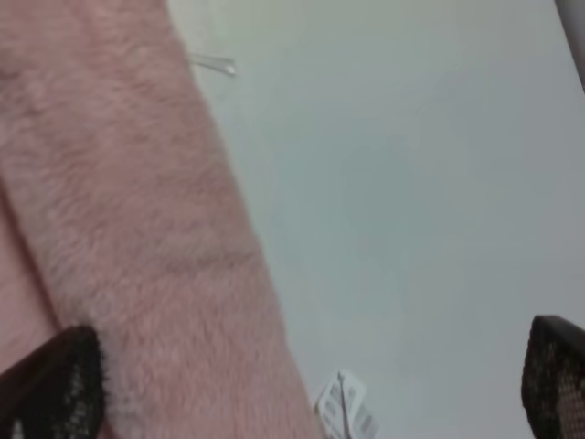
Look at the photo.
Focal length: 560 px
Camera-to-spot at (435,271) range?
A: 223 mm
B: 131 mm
A
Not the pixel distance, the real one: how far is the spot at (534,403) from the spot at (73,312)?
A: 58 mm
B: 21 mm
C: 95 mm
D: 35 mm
C
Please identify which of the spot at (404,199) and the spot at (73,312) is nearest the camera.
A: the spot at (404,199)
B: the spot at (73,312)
B
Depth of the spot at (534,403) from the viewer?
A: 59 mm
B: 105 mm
B
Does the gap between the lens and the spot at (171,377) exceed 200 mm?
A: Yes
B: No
B
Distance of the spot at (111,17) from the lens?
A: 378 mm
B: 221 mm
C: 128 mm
C
